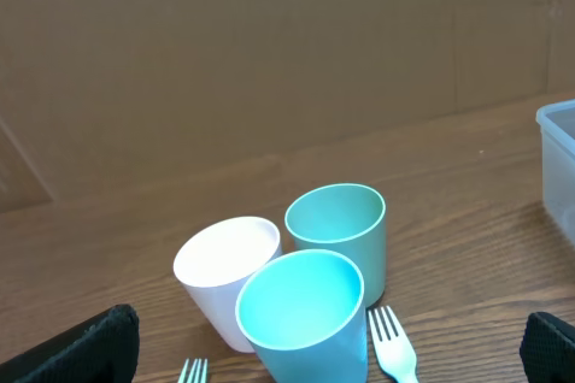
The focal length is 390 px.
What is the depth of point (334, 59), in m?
0.554
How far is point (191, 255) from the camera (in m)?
0.286
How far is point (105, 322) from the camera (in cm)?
8.2
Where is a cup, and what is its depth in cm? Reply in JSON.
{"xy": [224, 253], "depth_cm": 30.2}
